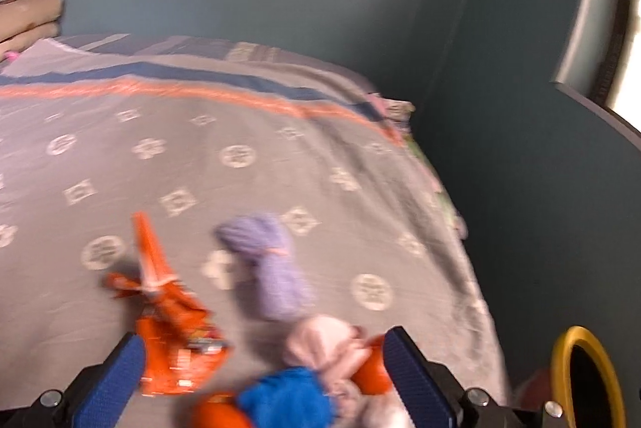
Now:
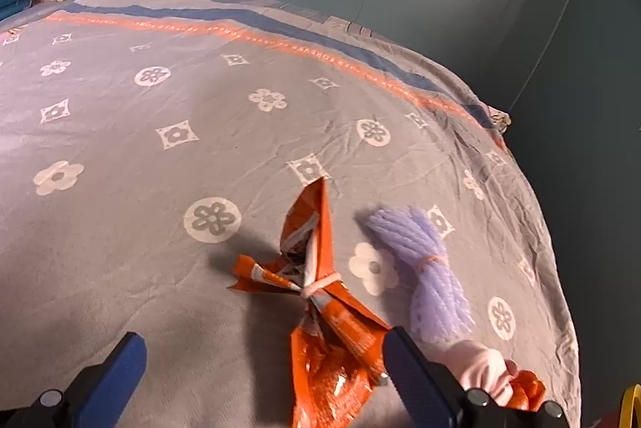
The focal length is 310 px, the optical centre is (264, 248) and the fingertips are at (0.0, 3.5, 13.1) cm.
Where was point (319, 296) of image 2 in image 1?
[154, 293]
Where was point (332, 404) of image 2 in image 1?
[178, 370]
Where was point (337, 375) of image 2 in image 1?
[181, 348]
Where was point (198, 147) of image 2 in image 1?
[95, 199]
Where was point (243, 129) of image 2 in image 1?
[129, 177]
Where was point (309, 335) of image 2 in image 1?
[157, 321]
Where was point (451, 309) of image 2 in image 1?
[283, 289]
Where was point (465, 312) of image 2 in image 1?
[302, 290]
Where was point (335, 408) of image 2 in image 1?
[182, 373]
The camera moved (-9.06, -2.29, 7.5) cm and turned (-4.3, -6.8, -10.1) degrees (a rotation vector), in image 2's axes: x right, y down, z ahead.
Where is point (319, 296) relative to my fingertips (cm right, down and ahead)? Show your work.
Same point in image 1: (154, 293)
Lens distortion: small
With the camera's turn undone = (154, 293) rotated by (4.3, 6.8, 10.1) degrees = (190, 252)
Parallax in x = 190 - 319 = -129 px
Pixels from centre = 190 - 264 = -74 px
Depth = (focal length * move right - pixels from centre * move ahead) / parallax = (310 * (-9.06) - (-74) * 7.5) / (-129) = (-2808.6 - (-555)) / (-129) = -2253.6 / (-129) = 17.5 cm
Right of the camera = (x - centre x) * depth / focal length = (319 - 264) * 17.5 / 310 = 3.1 cm
Down from the camera = (y - centre y) * depth / focal length = (296 - 248) * 17.5 / 310 = 2.7 cm
Offset = (right, down, depth) - fingertips = (3.1, 2.7, 17.5) - (0.0, 3.5, 13.1) = (3.1, -0.8, 4.4) cm
Would closing now pinch that exact spot? no
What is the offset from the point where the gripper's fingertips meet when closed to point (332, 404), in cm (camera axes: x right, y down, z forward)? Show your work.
Same point in image 1: (178, 370)
Lens distortion: too large to triangulate
Depth ~ 14.3 cm
Right of the camera ~ 3.5 cm
Down from the camera ~ 8.0 cm
Offset = (right, down, depth) - fingertips = (3.5, 8.0, 14.3) - (0.0, 3.5, 13.1) = (3.5, 4.5, 1.2) cm
Would closing now pinch that exact spot? no
